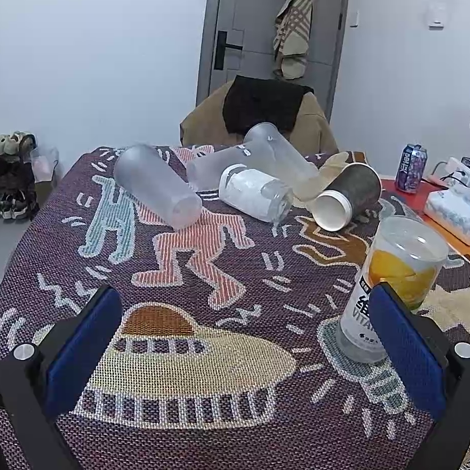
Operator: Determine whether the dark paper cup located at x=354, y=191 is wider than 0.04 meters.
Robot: yes
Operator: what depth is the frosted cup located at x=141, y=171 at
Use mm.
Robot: Roughly 456 millimeters.
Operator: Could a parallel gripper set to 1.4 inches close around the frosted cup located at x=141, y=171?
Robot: no
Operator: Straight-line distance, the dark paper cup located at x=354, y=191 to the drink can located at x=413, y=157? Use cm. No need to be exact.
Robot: Somewhere around 31 centimeters.
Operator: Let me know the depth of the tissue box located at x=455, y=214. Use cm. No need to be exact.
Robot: I'd say 52 centimeters.
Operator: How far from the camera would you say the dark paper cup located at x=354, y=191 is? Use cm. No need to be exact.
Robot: Roughly 48 centimeters from the viewpoint.
